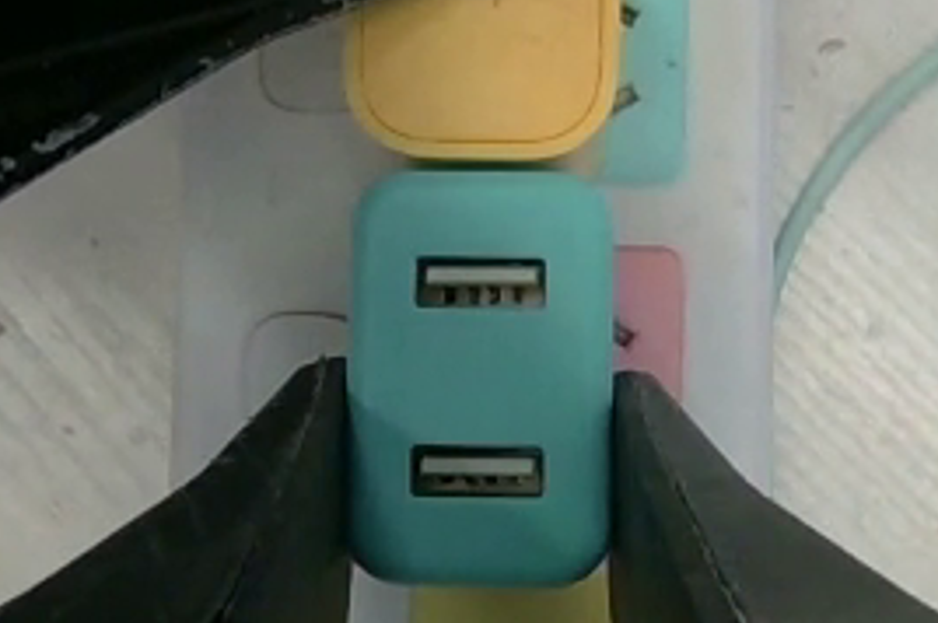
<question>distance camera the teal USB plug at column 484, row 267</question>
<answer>13.2 centimeters</answer>
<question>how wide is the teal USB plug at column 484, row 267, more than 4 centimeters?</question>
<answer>no</answer>
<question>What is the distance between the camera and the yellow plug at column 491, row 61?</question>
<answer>13.5 centimeters</answer>
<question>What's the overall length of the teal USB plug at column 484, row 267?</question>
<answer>3.9 centimeters</answer>
